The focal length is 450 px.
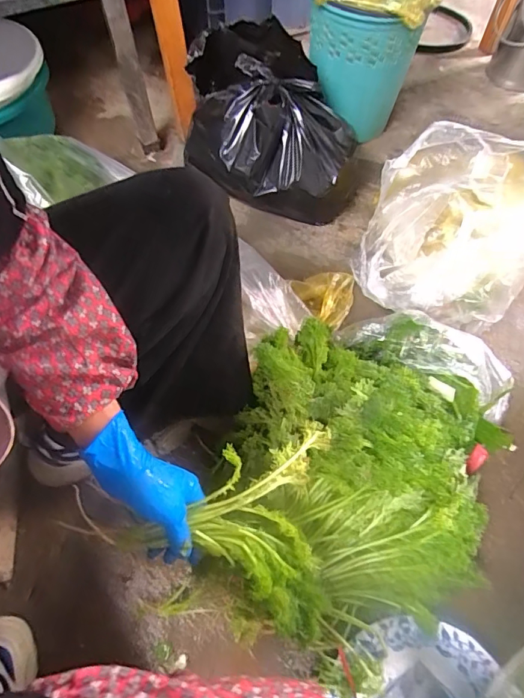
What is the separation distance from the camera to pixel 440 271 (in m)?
0.70

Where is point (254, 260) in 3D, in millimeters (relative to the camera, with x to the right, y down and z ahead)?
(-14, -153, 765)

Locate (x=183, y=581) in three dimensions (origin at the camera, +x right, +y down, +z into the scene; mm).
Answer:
(-110, 322, 631)

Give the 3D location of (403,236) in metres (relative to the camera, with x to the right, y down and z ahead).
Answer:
(0.250, -0.201, 0.793)

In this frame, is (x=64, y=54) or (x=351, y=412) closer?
(x=351, y=412)

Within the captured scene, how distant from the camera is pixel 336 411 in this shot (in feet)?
1.91

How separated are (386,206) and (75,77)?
979mm

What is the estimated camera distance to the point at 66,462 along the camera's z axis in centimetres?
63.4

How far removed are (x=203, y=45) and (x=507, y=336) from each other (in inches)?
31.04

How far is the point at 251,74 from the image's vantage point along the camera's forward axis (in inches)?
32.19

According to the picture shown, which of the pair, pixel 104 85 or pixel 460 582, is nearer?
pixel 460 582

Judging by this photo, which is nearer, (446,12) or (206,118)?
(206,118)

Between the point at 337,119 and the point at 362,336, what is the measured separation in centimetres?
46.9

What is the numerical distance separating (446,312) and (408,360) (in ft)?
0.43

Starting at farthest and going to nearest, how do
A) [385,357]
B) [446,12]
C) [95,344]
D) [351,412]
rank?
[446,12] > [385,357] > [351,412] > [95,344]

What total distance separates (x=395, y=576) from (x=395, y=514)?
0.265 ft

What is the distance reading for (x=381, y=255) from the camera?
78.8 centimetres

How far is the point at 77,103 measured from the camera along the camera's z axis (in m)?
1.20

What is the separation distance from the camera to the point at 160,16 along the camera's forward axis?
34.41 inches

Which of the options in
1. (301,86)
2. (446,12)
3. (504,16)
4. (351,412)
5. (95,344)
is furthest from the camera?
(446,12)

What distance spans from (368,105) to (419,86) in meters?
0.24

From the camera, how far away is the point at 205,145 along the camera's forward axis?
920 mm

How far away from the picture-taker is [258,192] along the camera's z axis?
2.813 ft
